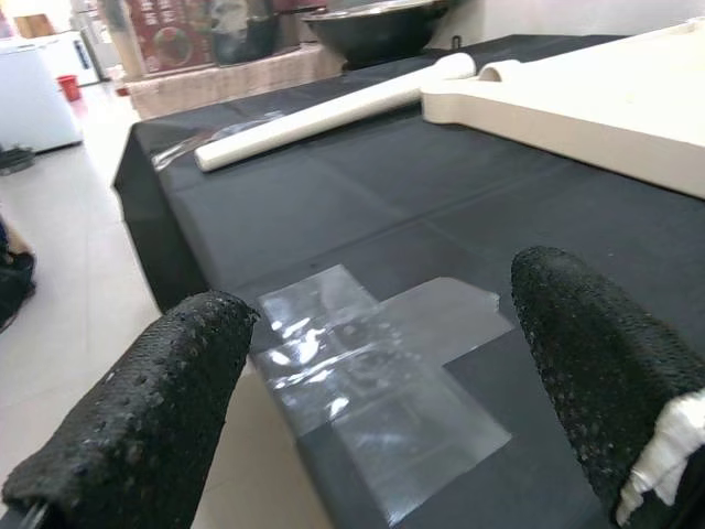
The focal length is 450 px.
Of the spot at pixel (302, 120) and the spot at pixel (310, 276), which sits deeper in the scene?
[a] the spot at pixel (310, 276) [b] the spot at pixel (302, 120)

b

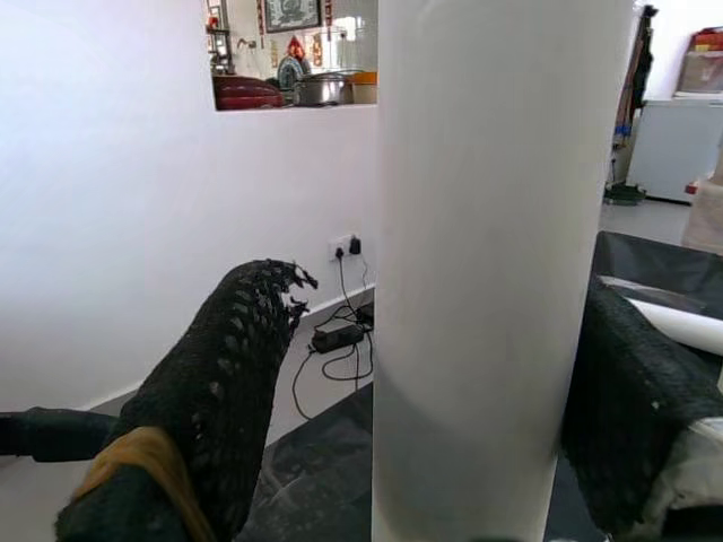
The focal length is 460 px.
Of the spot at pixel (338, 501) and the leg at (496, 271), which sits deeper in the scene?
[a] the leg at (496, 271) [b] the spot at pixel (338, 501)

b

